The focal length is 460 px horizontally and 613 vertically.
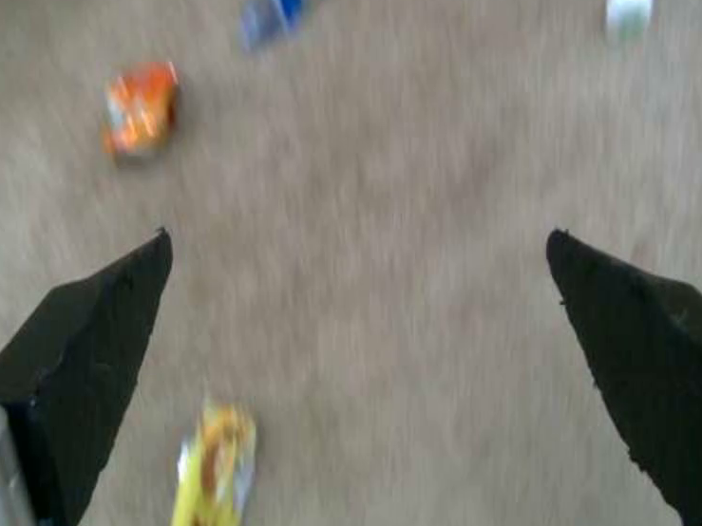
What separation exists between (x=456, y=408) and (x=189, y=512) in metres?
0.191

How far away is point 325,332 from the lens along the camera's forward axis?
355 millimetres

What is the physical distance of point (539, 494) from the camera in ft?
0.981

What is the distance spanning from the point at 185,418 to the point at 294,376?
9.0 cm

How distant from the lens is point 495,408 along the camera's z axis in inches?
12.52

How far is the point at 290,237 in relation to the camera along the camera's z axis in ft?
1.262

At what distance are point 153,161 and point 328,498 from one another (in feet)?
0.944

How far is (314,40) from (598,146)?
0.852ft

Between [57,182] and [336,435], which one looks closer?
[336,435]

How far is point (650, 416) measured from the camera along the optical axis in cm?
9.1

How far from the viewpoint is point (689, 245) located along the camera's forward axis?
0.328 metres

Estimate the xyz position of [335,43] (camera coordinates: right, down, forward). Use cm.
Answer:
(-1.5, -15.9, 44.0)

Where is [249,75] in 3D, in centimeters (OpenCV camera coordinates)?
(-10.0, -13.9, 44.7)

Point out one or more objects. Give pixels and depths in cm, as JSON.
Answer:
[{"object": "orange wrapper", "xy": [142, 108], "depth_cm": 40.7}, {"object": "yellow wrapper", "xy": [215, 479], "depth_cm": 31.7}]

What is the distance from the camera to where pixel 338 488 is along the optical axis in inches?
12.58

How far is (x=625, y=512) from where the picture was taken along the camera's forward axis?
0.946ft

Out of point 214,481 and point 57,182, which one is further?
point 57,182
